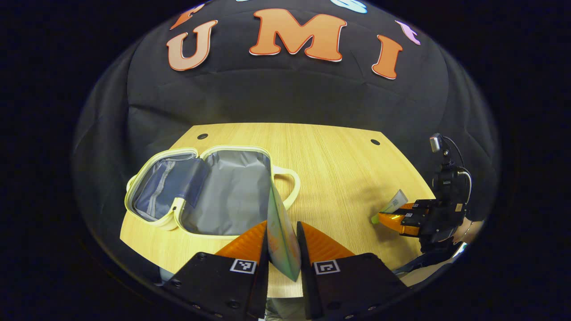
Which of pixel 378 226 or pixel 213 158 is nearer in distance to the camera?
pixel 378 226

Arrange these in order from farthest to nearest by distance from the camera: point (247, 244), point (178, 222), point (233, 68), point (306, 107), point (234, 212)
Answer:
point (306, 107), point (233, 68), point (234, 212), point (178, 222), point (247, 244)

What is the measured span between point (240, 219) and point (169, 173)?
30.2 centimetres

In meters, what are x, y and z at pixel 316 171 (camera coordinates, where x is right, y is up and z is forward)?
(0.106, -0.031, 0.463)

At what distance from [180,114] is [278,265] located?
35.38 inches

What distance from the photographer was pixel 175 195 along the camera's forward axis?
0.852 ft

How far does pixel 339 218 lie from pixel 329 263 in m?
0.300

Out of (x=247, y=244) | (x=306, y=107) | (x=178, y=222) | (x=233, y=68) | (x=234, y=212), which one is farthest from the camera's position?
(x=306, y=107)

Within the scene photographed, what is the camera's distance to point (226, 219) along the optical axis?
30.7 centimetres

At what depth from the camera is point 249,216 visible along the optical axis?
1.054 ft

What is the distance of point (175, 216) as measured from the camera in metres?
0.216

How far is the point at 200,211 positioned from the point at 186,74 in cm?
68.4

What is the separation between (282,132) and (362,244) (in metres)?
0.603

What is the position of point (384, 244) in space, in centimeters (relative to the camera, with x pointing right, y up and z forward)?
(25.8, -23.5, 24.3)

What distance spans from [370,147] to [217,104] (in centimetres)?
80.7

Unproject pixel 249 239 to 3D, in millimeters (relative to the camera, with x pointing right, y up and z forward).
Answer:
(-29, -71, 99)

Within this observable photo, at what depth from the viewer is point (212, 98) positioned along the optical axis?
0.577 metres

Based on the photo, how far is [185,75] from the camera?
0.429 m

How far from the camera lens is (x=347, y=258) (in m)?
0.062

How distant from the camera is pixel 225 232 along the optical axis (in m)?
0.278

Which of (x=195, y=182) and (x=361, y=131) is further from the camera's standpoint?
(x=361, y=131)

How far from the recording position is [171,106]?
0.557 m

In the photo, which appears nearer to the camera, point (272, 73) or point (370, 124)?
point (272, 73)
